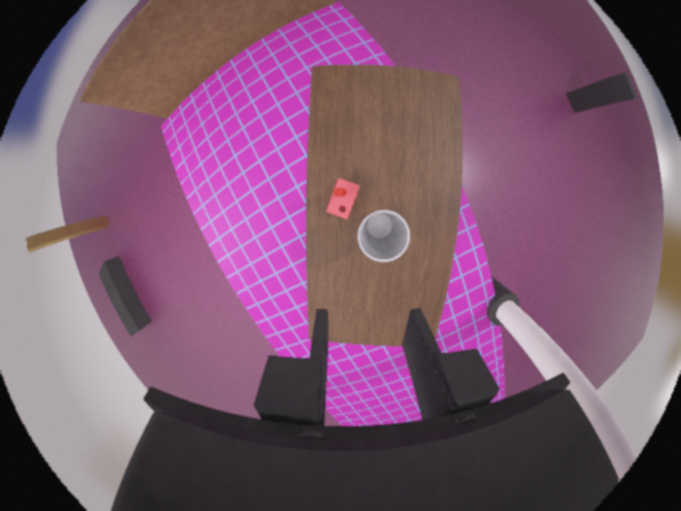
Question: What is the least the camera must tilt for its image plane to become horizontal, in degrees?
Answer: 17 degrees

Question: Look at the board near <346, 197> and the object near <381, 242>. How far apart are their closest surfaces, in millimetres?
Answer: 34 mm

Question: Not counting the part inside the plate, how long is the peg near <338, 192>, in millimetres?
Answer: 66 mm

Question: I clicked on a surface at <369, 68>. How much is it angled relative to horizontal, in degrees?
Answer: 4 degrees

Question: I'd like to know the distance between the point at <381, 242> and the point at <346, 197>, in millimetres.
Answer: 103 mm

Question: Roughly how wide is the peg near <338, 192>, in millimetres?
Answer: 15 mm

